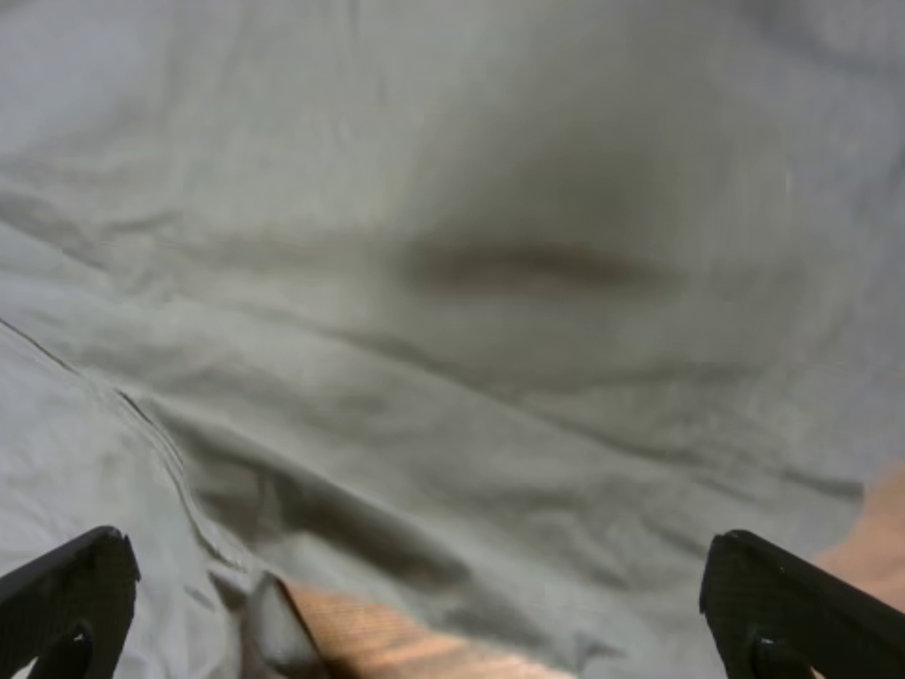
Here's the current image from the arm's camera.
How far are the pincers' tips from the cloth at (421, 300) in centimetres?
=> 14.4 centimetres
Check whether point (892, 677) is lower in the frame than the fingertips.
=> yes
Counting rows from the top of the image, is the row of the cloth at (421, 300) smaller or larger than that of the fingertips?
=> smaller
